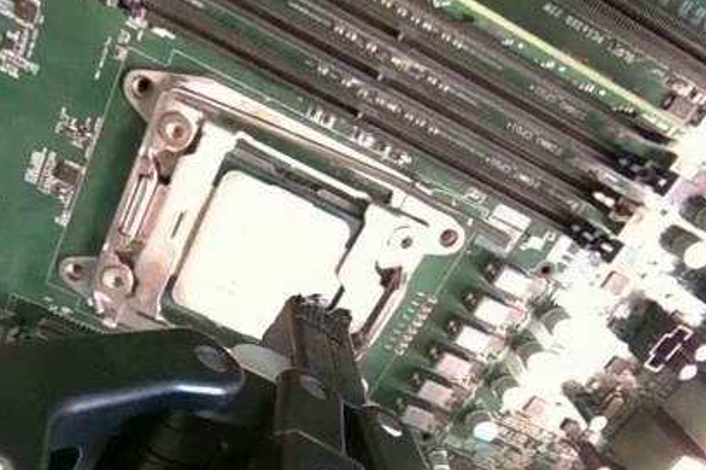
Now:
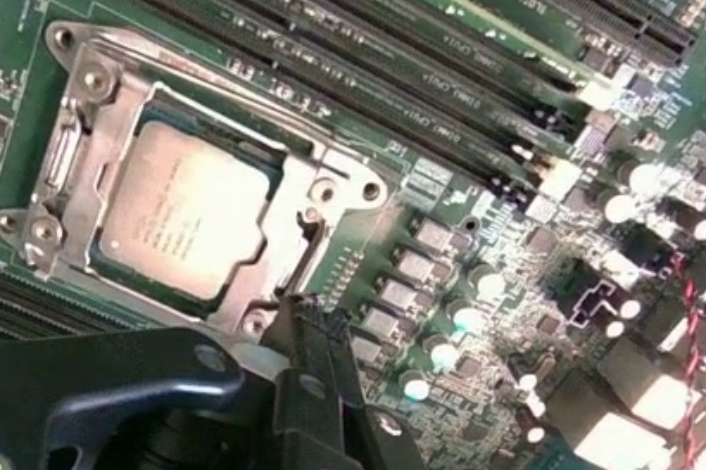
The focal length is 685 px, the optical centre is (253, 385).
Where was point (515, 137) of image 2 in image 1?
[596, 184]
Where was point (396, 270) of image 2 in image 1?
[469, 314]
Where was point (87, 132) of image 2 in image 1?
[164, 181]
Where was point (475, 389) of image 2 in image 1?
[540, 428]
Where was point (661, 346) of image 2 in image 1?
out of view
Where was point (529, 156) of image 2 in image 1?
[610, 203]
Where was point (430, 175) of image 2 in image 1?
[508, 221]
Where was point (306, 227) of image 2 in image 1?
[382, 273]
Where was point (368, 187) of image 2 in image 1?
[446, 233]
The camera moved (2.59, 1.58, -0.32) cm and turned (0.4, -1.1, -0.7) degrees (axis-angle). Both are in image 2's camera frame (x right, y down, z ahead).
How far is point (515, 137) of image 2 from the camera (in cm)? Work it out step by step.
Match in image 1: (596, 184)
Lens distortion: small
With the camera's turn undone = (596, 184) rotated by (-0.4, 1.1, 0.7) degrees = (614, 192)
Disparity in x = 614 − 515 = 99 px
Pixels from centre = 614 − 253 = 361 px
Depth = (focal length × move right − pixels from centre × move ahead) / disparity = (685 × 2.59 − 361 × (-0.32)) / 99 = (1774.15 − (-115.52)) / 99 = 1889.67 / 99 = 19.1 cm
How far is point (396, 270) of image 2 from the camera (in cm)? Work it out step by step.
Match in image 1: (469, 314)
Lens distortion: small
With the camera's turn undone = (469, 314) rotated by (-0.4, 1.1, 0.7) degrees = (484, 321)
Disparity in x = 484 − 396 = 88 px
Pixels from centre = 484 − 253 = 231 px
Depth = (focal length × move right − pixels from centre × move ahead) / disparity = (685 × 2.59 − 231 × (-0.32)) / 88 = (1774.15 − (-73.92)) / 88 = 1848.07 / 88 = 21.0 cm
